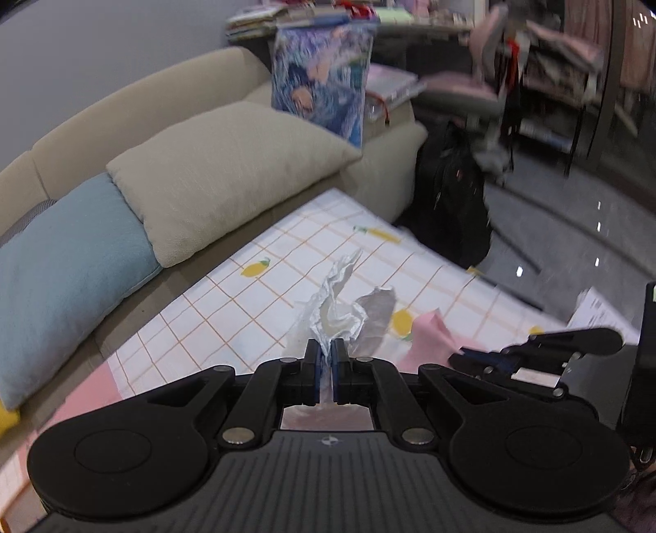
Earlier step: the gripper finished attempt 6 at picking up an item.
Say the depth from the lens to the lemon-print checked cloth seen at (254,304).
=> approximately 411 mm
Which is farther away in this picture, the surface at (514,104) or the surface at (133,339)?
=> the surface at (514,104)
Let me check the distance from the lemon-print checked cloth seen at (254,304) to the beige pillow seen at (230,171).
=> approximately 234 mm
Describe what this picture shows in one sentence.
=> A black gripper holds a crumpled white plastic bag or sheet above a table with a checked cloth, with a sofa and cushions on the left and a cluttered desk area behind.
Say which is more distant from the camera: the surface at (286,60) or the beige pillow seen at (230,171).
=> the surface at (286,60)
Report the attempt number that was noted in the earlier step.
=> Attempt 6
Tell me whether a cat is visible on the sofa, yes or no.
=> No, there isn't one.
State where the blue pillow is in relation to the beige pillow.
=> The blue pillow is next to the beige pillow on the sofa.
